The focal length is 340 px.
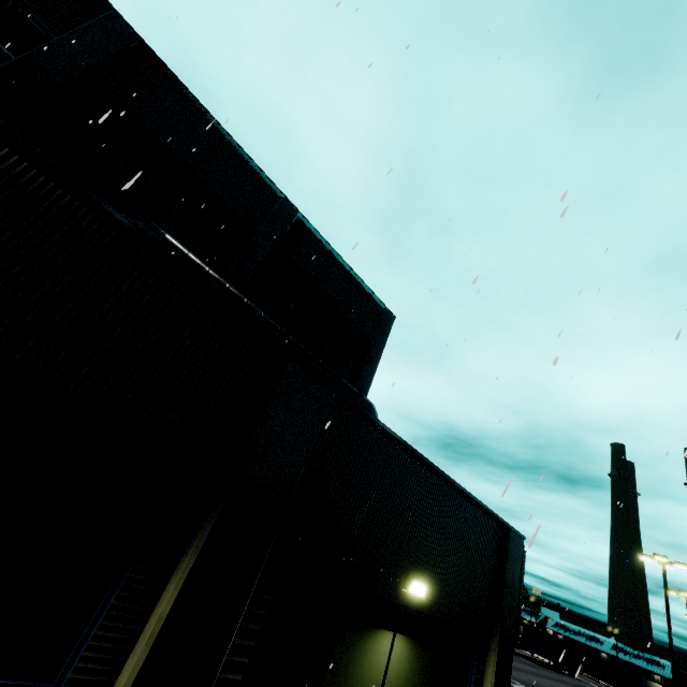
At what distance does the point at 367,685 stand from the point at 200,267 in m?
11.3

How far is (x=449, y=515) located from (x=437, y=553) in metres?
0.82

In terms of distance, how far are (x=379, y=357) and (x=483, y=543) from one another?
11121 millimetres

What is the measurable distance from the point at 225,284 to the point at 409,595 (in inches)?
408

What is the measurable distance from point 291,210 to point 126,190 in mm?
6640

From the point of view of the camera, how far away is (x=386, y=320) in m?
19.6

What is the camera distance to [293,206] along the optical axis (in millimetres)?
15961

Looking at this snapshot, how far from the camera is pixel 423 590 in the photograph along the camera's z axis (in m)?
6.41

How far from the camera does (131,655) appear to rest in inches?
137

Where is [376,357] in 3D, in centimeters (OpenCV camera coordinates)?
(176, 78, 1850)

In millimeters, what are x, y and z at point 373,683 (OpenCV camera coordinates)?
(490, 5637, 5699)

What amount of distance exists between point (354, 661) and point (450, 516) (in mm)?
3314

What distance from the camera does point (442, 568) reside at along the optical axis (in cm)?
721

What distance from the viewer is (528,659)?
49.2 m

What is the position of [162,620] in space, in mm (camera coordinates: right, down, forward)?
(-1861, 2856, 3535)

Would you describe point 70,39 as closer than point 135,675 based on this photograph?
No

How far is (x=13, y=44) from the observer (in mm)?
9984

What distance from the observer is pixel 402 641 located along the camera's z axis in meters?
6.29

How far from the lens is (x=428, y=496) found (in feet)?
23.7
